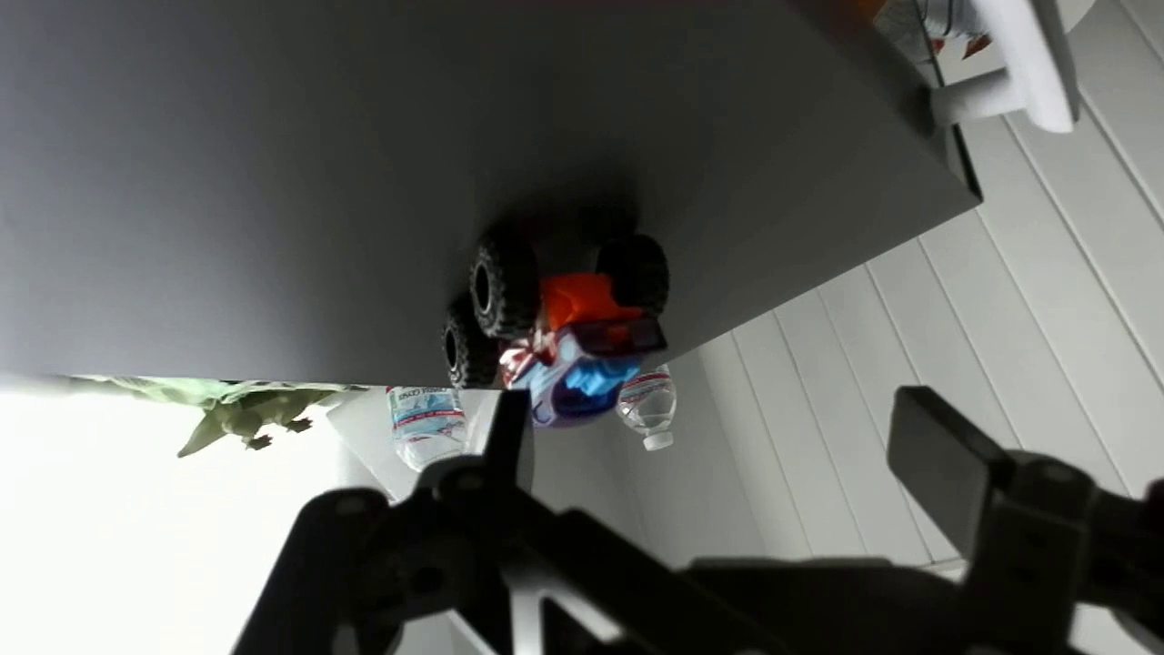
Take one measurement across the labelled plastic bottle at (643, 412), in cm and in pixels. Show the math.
True span ≈ 5.2 cm
Edges: (622, 419), (675, 402)
Span in the image = √((675 − 622)² + (419 − 402)²) = 56 px
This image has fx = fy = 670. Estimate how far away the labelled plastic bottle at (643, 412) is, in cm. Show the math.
Distance = focal length × true span / span in the image = 670 × 5.2 / 56 = 62.2 cm
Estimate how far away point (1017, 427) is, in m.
0.890
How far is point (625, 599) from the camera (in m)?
0.081
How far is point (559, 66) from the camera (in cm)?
12.6
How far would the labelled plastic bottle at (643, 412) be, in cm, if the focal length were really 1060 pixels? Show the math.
Distance = focal length × true span / span in the image = 1060 × 5.2 / 56 = 98.4 cm
